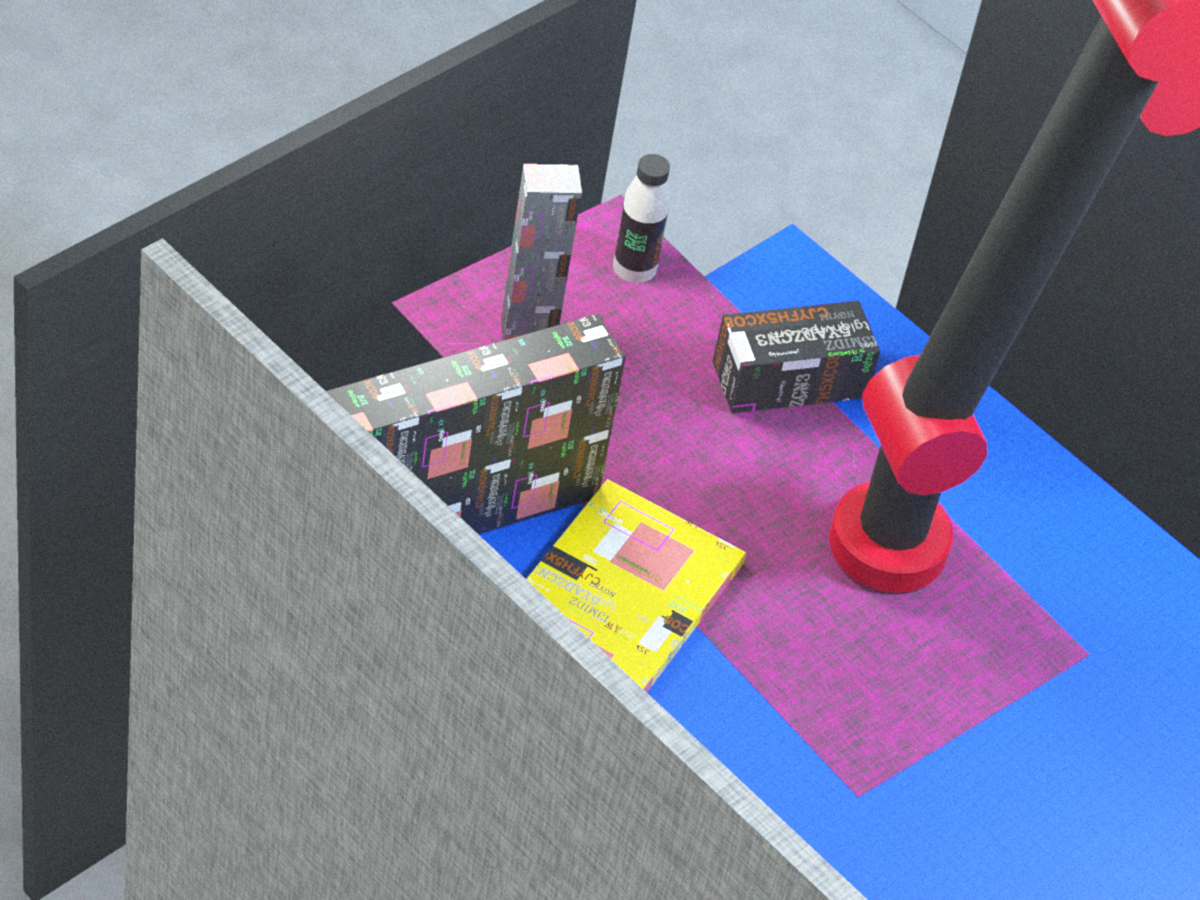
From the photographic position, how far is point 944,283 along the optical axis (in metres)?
3.448

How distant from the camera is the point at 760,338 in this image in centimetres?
299.1

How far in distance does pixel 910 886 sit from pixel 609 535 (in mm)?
422

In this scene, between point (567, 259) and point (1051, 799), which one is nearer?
point (1051, 799)

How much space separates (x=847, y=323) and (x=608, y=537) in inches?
12.85

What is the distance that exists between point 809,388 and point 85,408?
0.669m

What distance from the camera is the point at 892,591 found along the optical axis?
9.492ft

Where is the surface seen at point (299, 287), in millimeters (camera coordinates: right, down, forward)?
(-289, -156, 3129)

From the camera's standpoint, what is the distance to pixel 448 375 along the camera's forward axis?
2746 mm

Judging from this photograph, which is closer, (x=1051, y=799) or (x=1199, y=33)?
(x=1199, y=33)

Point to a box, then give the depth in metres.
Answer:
(795, 356), 2.982 metres

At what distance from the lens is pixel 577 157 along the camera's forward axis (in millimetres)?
3348

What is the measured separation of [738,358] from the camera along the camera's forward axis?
2.975 meters

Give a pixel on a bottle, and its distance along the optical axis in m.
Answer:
(643, 221), 3.049 m

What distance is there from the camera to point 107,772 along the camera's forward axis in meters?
3.475

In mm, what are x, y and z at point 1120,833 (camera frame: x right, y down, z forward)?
(441, 325, 2757)

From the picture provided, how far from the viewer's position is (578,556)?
2.861 m

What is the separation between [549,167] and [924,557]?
0.482m

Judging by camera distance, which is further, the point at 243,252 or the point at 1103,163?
the point at 243,252
